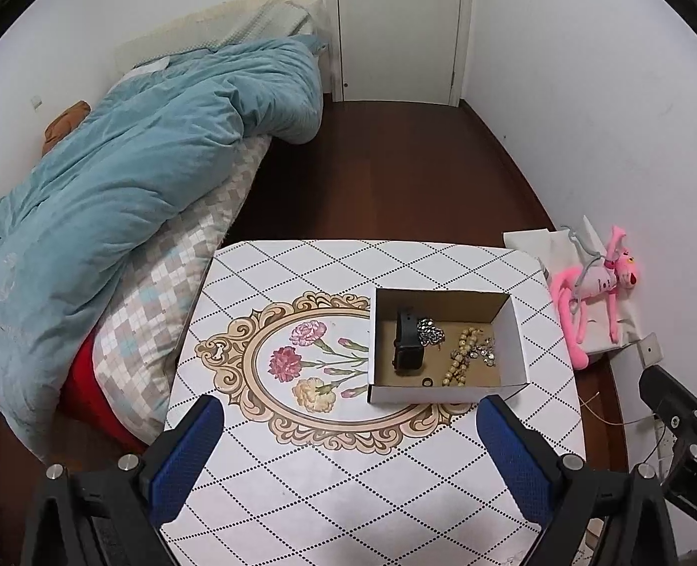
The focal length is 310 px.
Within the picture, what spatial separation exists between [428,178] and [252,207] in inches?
31.79

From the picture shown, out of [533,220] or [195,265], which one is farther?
[533,220]

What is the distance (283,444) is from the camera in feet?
1.04

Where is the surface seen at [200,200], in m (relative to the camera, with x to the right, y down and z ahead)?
(-0.304, -0.177, 0.568)

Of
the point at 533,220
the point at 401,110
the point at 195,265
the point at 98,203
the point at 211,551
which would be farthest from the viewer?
the point at 401,110

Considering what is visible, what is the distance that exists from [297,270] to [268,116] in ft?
1.69

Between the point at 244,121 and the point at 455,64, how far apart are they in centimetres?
183.5

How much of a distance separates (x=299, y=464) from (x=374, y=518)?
107 millimetres

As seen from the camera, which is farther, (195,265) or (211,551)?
(195,265)

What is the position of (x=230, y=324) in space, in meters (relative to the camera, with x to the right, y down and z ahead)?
(-0.170, 0.058, 0.413)

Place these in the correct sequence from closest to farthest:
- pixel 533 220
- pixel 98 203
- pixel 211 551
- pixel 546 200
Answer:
pixel 211 551, pixel 98 203, pixel 546 200, pixel 533 220

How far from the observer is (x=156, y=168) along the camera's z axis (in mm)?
416

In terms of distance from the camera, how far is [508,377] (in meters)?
0.33

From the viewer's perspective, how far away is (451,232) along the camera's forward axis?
113.9 cm

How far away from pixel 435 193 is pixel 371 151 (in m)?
0.45

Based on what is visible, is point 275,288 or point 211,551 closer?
point 211,551

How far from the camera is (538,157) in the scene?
1.09 meters

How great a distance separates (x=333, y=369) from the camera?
37.2cm

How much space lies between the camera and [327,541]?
0.806 ft

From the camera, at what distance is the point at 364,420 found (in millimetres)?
333

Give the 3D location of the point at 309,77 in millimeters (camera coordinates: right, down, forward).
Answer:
(-169, -897, 1109)

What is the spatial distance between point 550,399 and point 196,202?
0.71 metres

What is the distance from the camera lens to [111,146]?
0.63 meters
